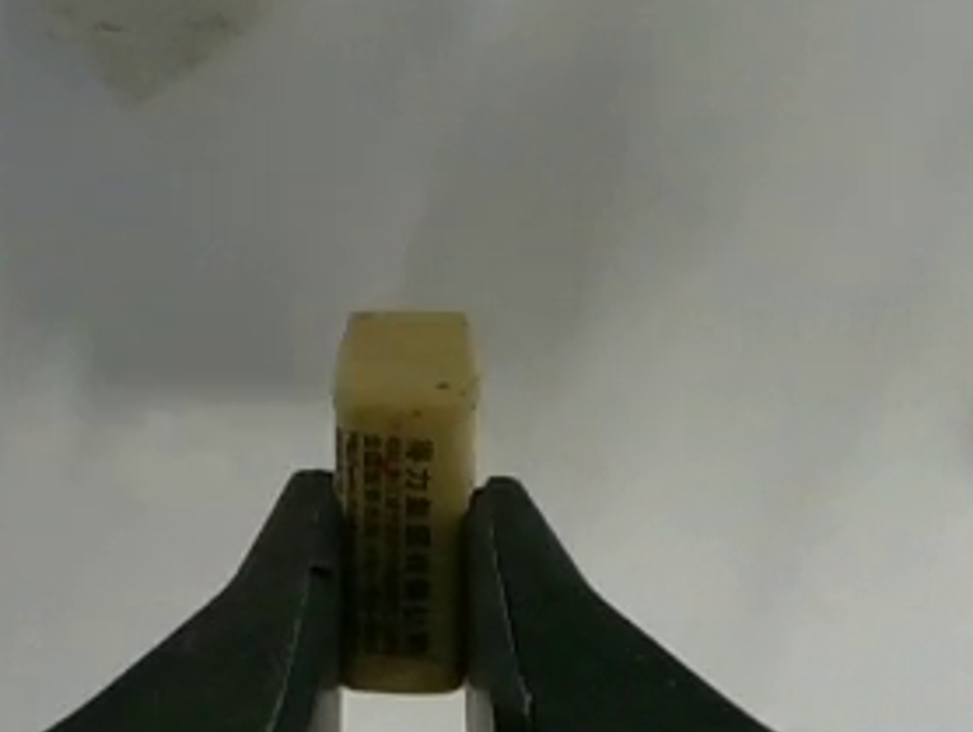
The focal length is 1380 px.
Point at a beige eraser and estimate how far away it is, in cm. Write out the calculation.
Pixel: (400, 362)
Endpoints: (407, 313), (407, 691)
Size in the image = 691 - 313 = 378 px
Physical size ≈ 3.8 cm
Depth = focal length · physical size / size in the image = 1380 · 3.8 / 378 = 13.9 cm
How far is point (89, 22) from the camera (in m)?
0.138
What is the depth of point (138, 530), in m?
0.170
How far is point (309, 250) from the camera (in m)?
0.159
